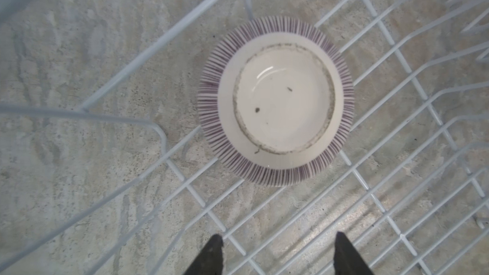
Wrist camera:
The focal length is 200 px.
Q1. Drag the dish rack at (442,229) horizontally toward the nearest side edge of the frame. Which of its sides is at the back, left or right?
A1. Left

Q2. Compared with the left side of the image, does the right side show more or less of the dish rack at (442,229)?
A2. More

